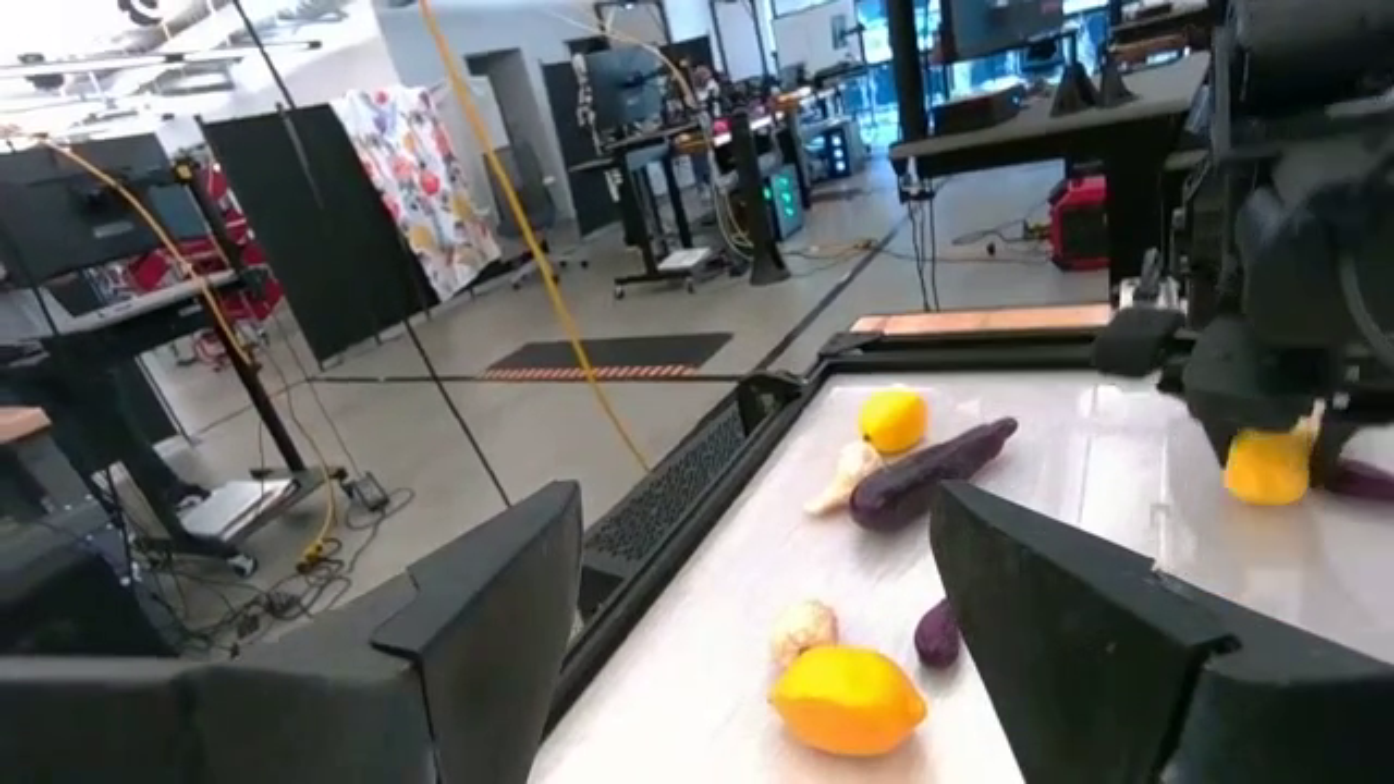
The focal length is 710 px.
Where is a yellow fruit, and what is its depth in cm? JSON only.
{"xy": [850, 704], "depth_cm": 34.2}
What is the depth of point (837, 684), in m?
0.35
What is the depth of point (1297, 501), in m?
0.44
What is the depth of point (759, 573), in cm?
51.5
